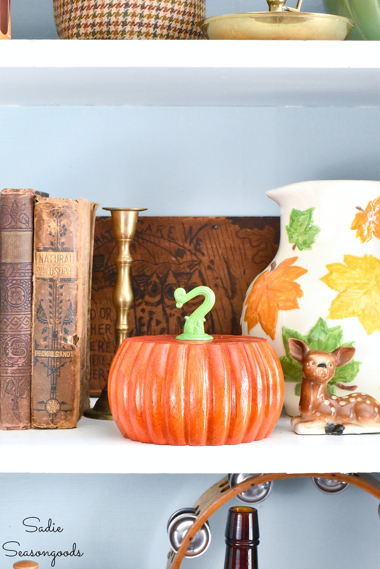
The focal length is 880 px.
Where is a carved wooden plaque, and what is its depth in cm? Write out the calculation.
Position in the image: (174, 270)
Opposite edges: (92, 319), (278, 225)
Size in the image = sqrt((278 - 92)**2 + (319 - 225)**2) = 208 px
True size ~ 21.2 cm
Depth = focal length * true size / size in the image = 880 * 21.2 / 208 = 89.7 cm
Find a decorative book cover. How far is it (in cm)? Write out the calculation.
Position in the image: (62, 310)
Opposite edges: (59, 427), (64, 199)
Size in the image = sqrt((64 - 59)**2 + (427 - 199)**2) = 228 px
True size ~ 19.4 cm
Depth = focal length * true size / size in the image = 880 * 19.4 / 228 = 74.9 cm
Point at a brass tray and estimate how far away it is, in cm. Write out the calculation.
Position in the image: (277, 26)
Opposite edges: (200, 26), (353, 26)
Size in the image = 353 - 200 = 153 px
True size ~ 12.6 cm
Depth = focal length * true size / size in the image = 880 * 12.6 / 153 = 72.5 cm
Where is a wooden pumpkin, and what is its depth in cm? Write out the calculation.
Position in the image: (195, 386)
Opposite edges: (108, 386), (282, 387)
Size in the image = sqrt((282 - 108)**2 + (387 - 386)**2) = 174 px
True size ~ 13.8 cm
Depth = focal length * true size / size in the image = 880 * 13.8 / 174 = 69.8 cm
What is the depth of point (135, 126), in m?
0.904
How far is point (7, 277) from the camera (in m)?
0.748
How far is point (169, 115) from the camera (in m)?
0.904
